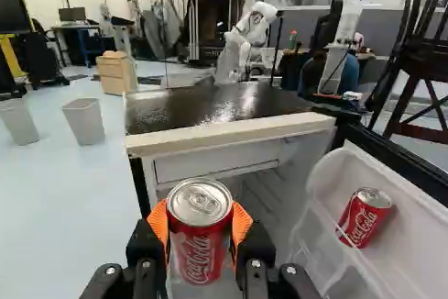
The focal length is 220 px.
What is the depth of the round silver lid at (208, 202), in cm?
18.6
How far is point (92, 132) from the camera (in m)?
2.104
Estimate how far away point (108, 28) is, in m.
6.609
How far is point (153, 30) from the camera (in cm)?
736.0
